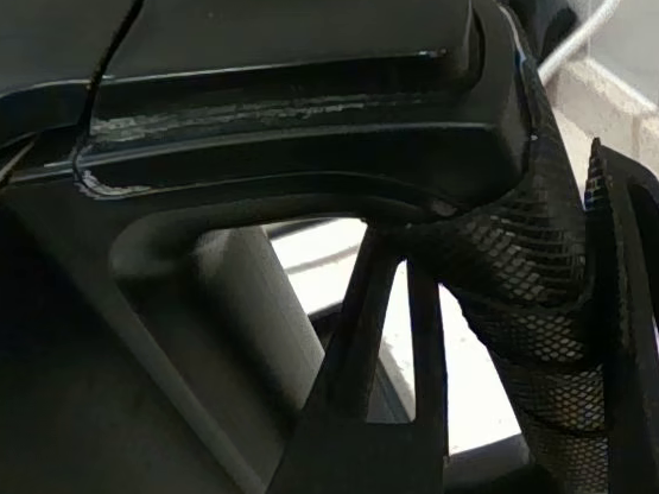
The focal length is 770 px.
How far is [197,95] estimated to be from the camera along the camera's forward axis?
0.09 meters

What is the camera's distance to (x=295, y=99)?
9.7 centimetres

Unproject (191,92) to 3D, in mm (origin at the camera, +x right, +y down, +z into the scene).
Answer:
(-16, -19, 94)

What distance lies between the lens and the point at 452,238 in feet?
0.32

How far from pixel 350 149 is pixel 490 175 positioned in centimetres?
1.8

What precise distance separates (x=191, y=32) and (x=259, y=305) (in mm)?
49

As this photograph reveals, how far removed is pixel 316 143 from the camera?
0.09m

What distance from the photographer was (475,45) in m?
0.10

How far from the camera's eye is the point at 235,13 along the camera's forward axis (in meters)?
0.11

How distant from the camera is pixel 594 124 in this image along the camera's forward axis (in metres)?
0.50

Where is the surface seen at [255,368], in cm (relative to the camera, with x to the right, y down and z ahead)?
(-1.2, 2.0, 13.3)

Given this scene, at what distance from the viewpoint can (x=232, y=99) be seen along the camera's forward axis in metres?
0.10

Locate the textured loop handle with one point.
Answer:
(540, 315)
